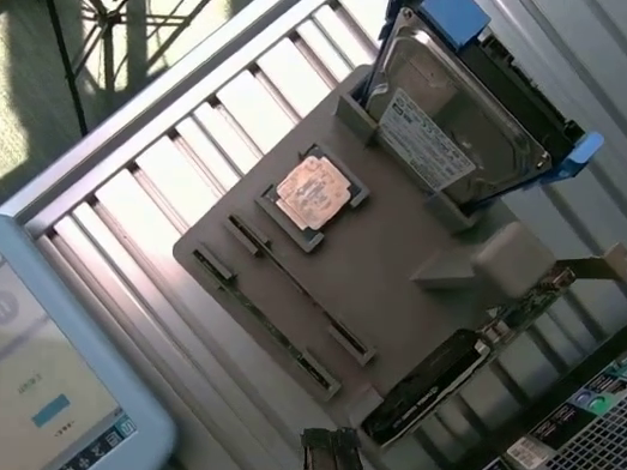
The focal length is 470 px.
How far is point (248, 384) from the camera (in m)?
0.360
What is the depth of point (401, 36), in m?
0.224
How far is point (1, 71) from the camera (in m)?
1.190
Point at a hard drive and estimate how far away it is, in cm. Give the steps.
Pixel: (465, 148)
Edge pixels: (379, 57), (505, 189)
Span in the image = sqrt((505 - 379)**2 + (189 - 57)**2) = 182 px
Real span ~ 10.1 cm
Depth = focal length * real span / span in the image = 470 * 10.1 / 182 = 26.1 cm
